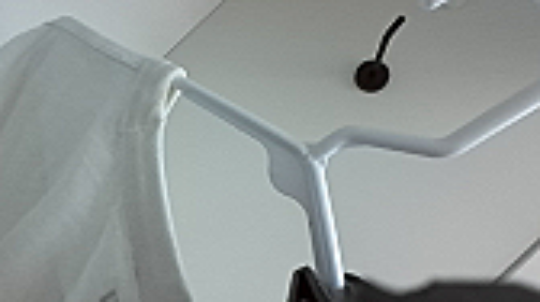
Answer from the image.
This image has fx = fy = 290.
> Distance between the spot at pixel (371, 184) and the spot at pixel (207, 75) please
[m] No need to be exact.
Approx. 0.26 meters
